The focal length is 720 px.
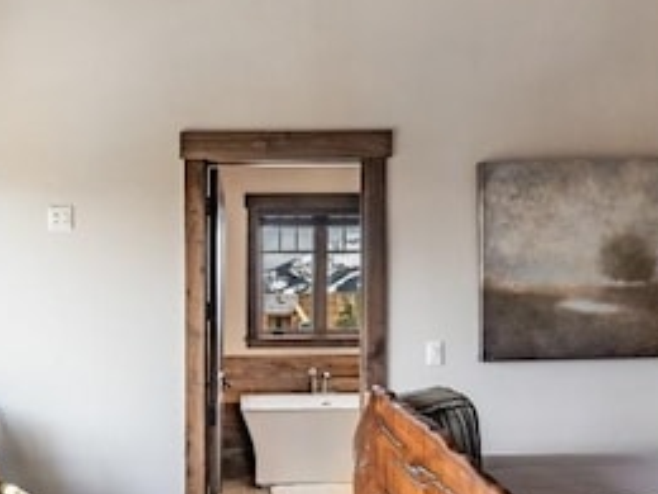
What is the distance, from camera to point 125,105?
3272 mm

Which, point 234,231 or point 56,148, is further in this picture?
point 234,231

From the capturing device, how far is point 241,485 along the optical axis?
16.2 feet

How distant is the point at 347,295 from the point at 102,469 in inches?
137

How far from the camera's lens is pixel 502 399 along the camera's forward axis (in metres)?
3.48

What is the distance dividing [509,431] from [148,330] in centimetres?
176

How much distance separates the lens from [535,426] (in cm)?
350

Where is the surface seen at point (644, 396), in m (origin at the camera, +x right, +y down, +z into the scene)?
(1.44, 0.72, 3.60)

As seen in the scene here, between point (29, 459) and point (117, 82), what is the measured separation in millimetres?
1792

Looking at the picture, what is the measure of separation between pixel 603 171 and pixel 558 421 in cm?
117

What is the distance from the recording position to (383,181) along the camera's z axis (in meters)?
3.46

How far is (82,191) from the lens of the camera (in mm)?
3205

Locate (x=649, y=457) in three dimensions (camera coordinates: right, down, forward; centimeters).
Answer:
(110, 75, 268)

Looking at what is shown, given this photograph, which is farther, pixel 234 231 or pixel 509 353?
pixel 234 231

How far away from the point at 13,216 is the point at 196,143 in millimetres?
906

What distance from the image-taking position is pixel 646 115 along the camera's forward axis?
3689 millimetres

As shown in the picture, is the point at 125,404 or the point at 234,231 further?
the point at 234,231

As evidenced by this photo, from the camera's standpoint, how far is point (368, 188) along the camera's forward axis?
3.45m

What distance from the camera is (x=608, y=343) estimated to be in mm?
3539

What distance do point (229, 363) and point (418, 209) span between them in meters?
2.89

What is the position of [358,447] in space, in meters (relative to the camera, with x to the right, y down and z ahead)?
(0.10, 0.75, 2.68)
